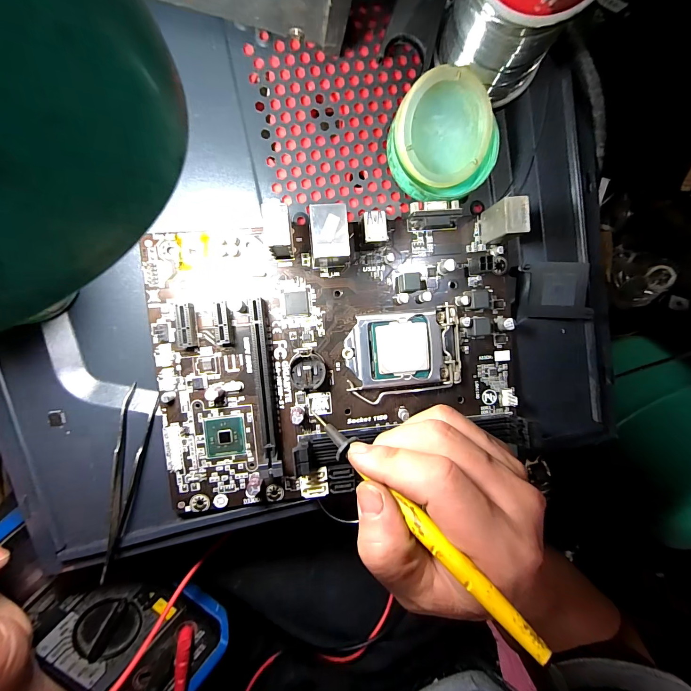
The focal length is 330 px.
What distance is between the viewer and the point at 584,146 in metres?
0.212

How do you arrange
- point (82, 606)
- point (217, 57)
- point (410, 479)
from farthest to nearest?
point (82, 606)
point (217, 57)
point (410, 479)

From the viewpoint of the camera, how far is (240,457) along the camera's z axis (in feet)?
0.665

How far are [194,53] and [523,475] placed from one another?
0.932 ft

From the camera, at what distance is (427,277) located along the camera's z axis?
21.2cm

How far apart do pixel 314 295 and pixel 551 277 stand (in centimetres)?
15.5

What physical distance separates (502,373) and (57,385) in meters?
0.272

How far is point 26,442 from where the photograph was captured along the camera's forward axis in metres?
0.188

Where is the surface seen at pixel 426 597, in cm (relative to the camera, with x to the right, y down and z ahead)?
(3.5, 10.9, 14.4)

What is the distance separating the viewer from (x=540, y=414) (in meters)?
0.229

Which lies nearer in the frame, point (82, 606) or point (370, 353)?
point (370, 353)

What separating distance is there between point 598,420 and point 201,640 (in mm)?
337

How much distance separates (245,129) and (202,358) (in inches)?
5.40

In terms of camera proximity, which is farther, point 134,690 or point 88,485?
point 134,690

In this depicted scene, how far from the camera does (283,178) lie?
20.1 centimetres

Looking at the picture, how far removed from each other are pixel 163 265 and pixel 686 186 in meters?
0.679

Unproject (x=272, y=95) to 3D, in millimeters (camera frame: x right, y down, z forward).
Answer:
(-43, -147, 195)

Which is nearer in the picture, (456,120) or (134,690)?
(456,120)

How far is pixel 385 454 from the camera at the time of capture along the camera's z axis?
0.504 feet

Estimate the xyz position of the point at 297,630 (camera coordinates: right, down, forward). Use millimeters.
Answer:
(-41, 246, 286)

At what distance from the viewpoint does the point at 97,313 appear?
19.4 cm

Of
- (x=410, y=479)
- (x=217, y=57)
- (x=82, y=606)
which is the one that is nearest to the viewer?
(x=410, y=479)

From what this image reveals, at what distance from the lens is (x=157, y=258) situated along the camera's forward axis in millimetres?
192
